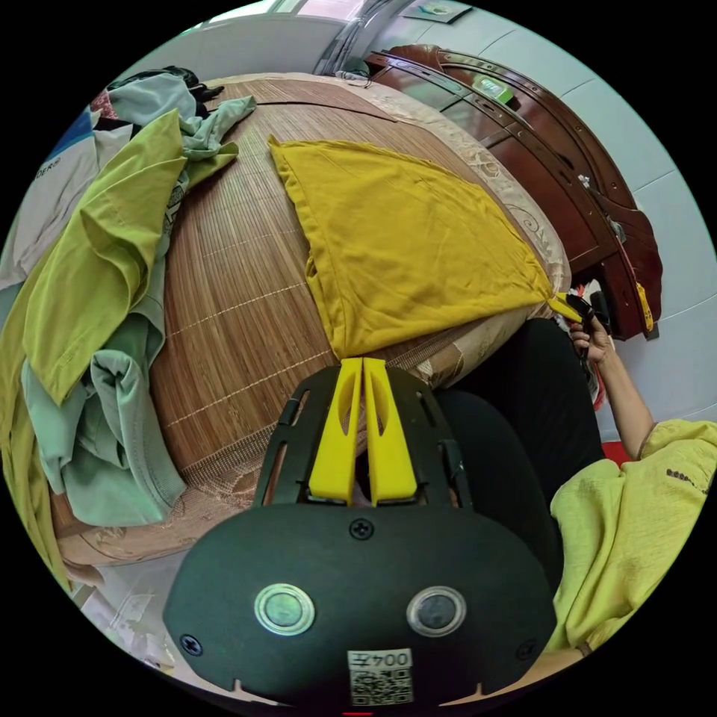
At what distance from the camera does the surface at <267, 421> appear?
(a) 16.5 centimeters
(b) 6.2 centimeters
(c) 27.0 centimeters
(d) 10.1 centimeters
a
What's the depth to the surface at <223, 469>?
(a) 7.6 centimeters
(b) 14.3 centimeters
b
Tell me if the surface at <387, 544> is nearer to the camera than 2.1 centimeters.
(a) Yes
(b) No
b
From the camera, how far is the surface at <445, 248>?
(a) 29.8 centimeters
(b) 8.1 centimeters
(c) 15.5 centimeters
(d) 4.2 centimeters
a
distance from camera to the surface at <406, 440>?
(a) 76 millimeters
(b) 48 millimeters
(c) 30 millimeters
a
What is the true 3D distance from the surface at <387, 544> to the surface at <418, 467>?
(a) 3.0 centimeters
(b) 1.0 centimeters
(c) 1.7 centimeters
a
